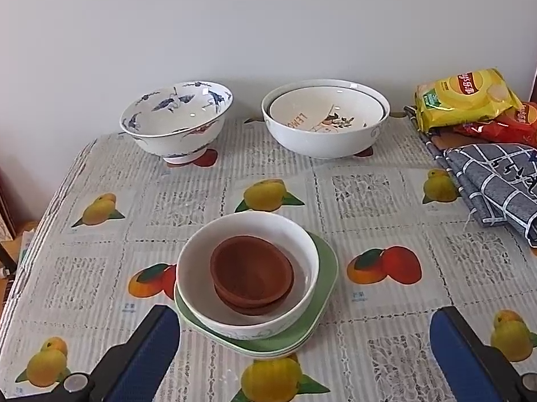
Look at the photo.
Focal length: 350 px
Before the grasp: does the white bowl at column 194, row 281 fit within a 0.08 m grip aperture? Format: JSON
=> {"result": false}
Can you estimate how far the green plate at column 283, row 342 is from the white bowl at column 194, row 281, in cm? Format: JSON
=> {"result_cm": 9.3}
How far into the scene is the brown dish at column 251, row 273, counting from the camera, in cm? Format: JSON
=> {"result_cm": 30.7}
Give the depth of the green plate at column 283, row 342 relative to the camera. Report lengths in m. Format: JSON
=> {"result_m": 0.275}
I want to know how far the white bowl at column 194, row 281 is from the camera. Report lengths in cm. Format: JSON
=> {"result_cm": 29.2}
